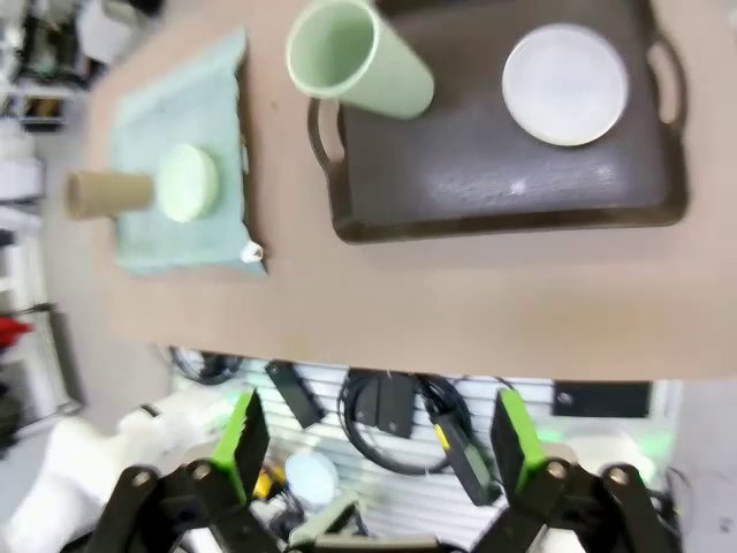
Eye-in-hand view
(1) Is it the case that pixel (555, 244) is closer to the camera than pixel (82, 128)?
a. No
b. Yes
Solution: b. Yes
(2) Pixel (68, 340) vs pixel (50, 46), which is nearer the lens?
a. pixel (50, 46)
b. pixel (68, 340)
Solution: a. pixel (50, 46)
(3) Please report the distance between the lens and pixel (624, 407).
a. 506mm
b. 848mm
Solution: a. 506mm
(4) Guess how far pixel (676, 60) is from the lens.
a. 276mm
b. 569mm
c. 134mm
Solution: a. 276mm
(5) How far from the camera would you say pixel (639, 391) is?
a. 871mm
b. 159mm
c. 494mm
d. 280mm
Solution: c. 494mm
